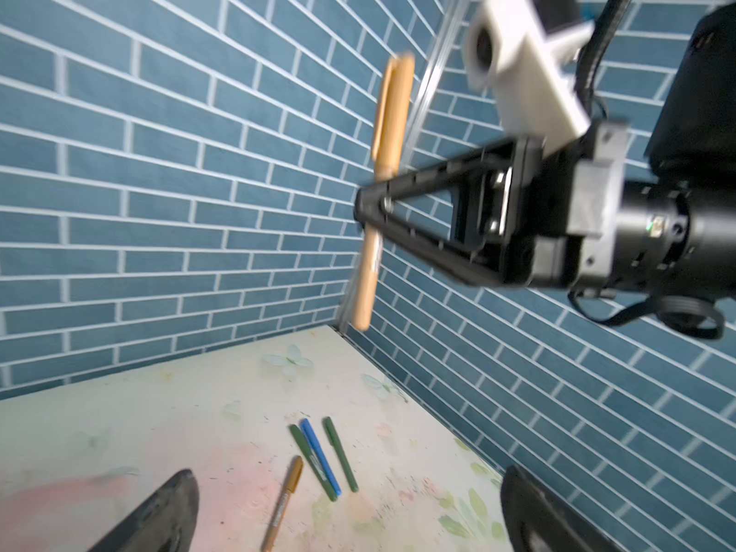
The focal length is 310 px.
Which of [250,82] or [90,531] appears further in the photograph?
[250,82]

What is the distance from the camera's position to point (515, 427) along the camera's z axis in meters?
0.689

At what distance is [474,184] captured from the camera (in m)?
0.152

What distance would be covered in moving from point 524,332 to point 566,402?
148mm

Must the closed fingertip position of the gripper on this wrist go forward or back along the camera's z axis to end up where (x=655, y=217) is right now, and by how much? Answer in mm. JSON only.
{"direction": "forward", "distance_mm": 49}

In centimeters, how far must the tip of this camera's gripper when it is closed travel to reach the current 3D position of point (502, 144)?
13.9

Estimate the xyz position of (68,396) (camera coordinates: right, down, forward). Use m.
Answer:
(-0.445, 0.166, 0.415)

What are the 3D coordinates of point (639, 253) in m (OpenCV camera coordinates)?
(0.114, -0.008, 0.141)

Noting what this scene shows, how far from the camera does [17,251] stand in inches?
13.41

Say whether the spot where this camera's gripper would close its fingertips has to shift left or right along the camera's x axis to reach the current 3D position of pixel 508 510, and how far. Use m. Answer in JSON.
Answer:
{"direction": "right", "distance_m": 0.047}

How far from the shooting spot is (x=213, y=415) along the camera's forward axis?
0.489m

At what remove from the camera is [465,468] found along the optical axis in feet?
2.022

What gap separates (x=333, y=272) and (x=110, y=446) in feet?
1.842

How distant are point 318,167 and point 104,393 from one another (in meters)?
0.520

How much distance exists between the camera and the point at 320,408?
600 mm

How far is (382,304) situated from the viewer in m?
0.877

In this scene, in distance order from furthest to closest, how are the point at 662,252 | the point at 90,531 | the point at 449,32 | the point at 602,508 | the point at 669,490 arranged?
1. the point at 449,32
2. the point at 602,508
3. the point at 669,490
4. the point at 90,531
5. the point at 662,252

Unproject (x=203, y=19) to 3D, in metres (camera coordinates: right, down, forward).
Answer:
(-0.206, -0.295, 0.394)

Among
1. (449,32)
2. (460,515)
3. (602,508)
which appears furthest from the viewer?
(449,32)

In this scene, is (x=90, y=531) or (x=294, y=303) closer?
(x=90, y=531)

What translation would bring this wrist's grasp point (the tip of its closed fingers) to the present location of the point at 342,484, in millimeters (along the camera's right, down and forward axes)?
(-36, 258, 387)

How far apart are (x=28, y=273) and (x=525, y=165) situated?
53.6 cm

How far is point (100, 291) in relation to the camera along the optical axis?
0.424m

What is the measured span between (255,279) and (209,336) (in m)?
0.142

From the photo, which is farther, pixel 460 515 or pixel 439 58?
pixel 439 58

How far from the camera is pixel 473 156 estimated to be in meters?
0.146

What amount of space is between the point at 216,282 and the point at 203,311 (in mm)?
61
